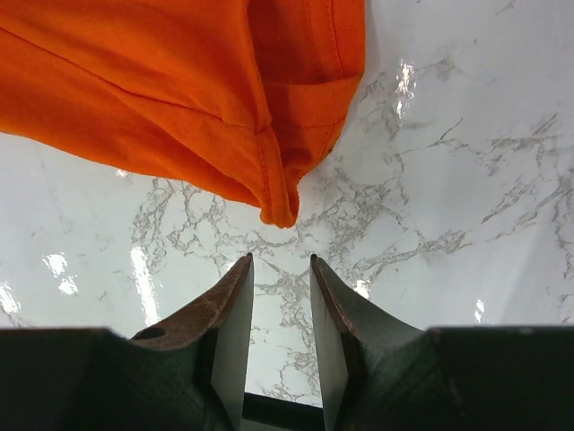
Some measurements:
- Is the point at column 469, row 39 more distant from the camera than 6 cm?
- yes
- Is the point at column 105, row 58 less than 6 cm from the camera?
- no
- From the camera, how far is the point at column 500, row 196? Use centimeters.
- Maybe 16.0 cm.
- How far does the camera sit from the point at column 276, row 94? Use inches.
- Its depth is about 5.8 in.
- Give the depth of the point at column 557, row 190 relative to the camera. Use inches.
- Somewhere near 6.0 in.
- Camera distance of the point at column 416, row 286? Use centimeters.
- About 19.3 cm.
